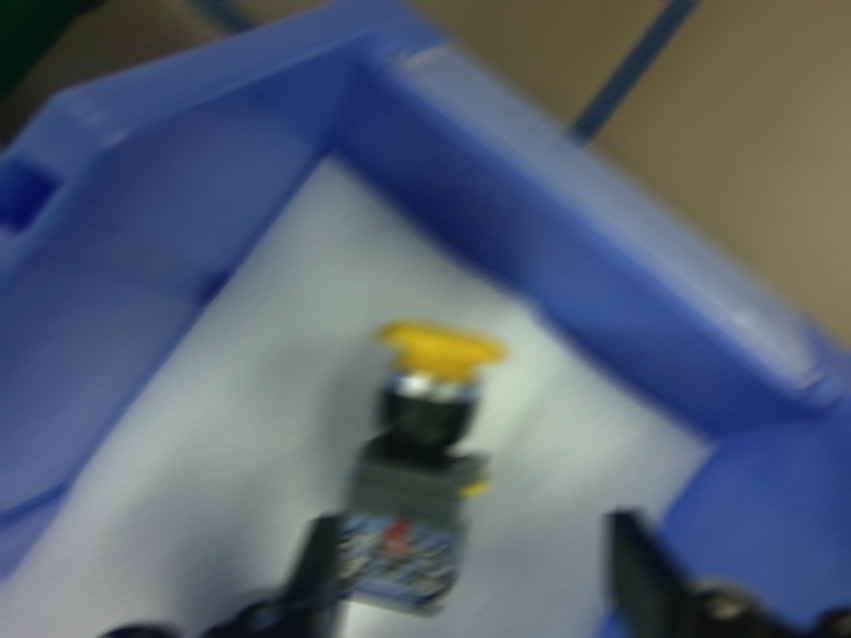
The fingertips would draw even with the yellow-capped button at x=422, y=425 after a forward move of 0.020 m.
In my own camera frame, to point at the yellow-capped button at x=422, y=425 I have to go up.
